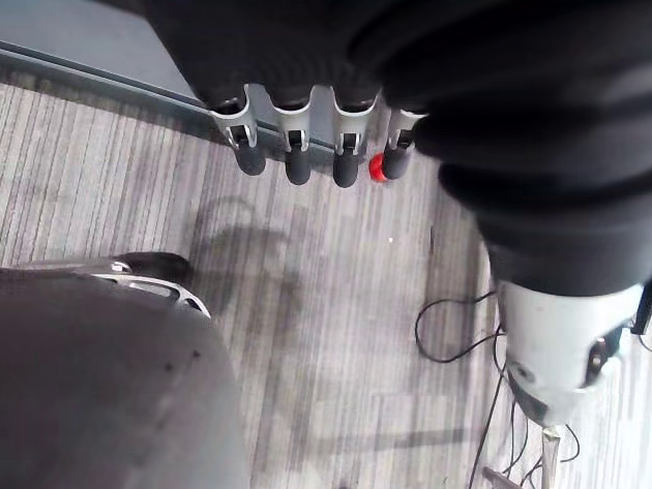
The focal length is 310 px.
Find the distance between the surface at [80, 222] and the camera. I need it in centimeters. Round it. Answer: 51
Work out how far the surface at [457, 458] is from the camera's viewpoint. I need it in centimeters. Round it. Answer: 72
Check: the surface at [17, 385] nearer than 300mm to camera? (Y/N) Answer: Y
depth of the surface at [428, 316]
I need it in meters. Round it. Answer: 0.72
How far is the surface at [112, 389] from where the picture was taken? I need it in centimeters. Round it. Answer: 13
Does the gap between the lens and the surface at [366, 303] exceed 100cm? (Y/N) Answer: N
